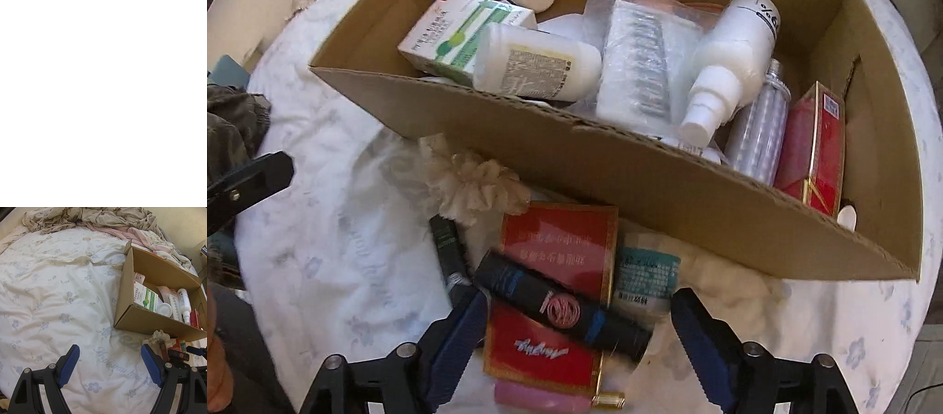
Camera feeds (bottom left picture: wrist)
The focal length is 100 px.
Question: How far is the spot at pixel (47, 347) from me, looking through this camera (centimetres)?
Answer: The depth is 15.8cm.

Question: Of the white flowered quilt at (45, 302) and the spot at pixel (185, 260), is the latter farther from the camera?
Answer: Yes

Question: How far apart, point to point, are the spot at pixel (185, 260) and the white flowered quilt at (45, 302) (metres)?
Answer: That's roughly 0.761m.

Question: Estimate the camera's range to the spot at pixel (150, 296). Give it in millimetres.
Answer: The camera is 201mm from the spot at pixel (150, 296).

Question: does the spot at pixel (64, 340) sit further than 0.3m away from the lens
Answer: No

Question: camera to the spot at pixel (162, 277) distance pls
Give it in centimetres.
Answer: Estimated at 25.3cm.

